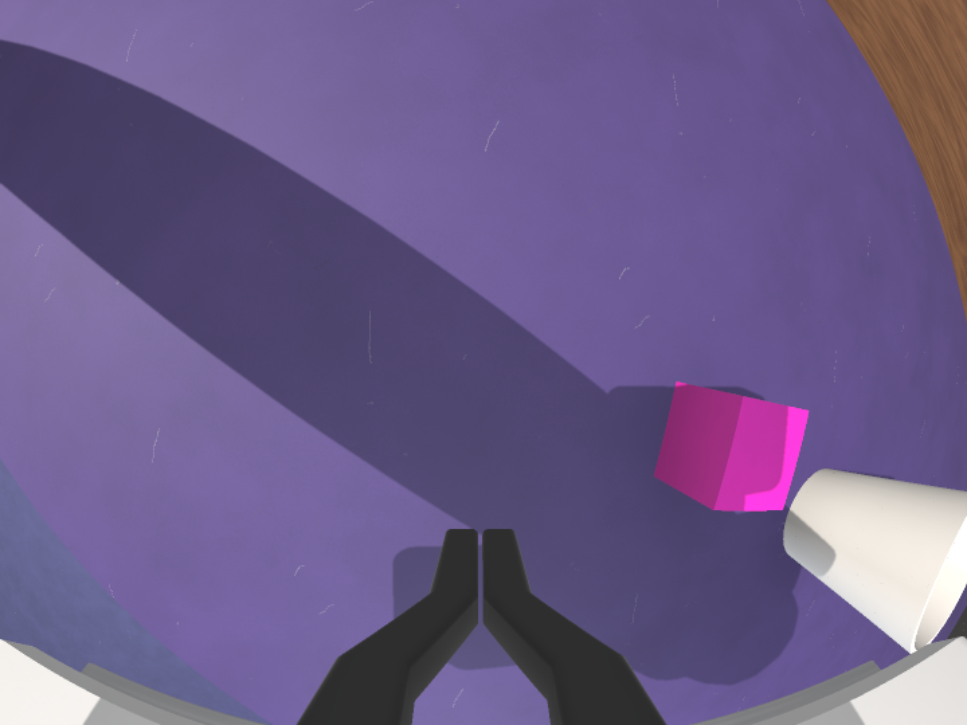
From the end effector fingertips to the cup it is 170 millimeters.
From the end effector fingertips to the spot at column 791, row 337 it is 172 millimeters.
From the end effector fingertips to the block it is 85 millimeters.
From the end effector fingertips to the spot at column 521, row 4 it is 192 millimeters.
